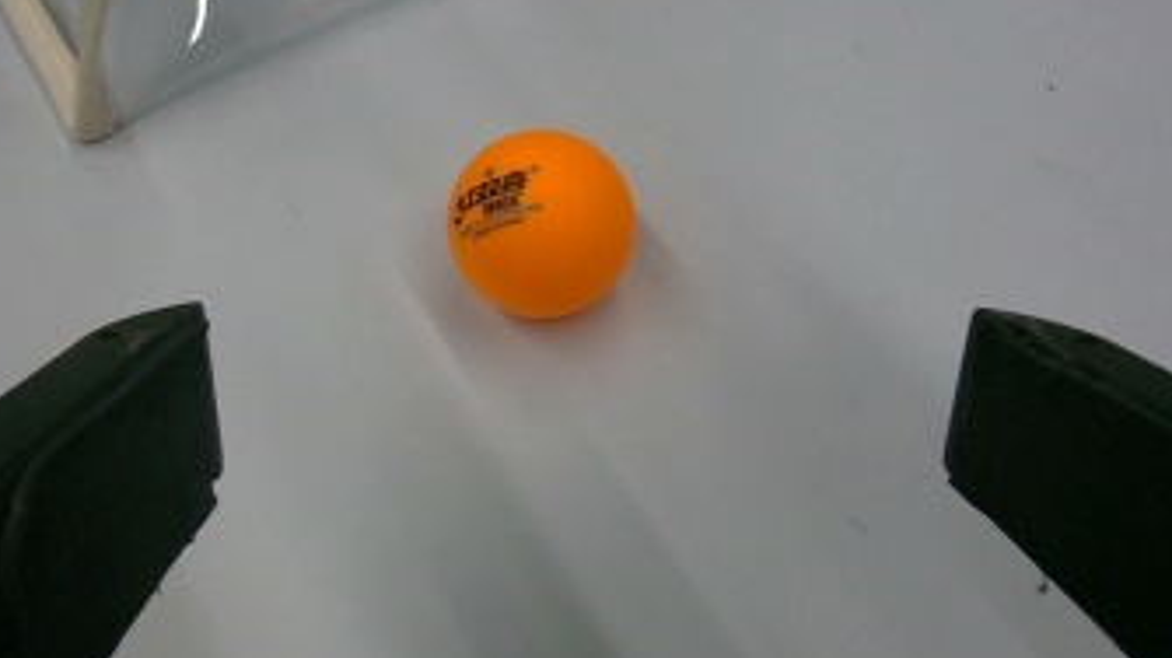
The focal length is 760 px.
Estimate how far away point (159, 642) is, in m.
0.144
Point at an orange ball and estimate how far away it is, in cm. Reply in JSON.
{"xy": [540, 211], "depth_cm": 14.5}
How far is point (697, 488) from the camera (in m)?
0.155
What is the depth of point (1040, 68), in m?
0.205
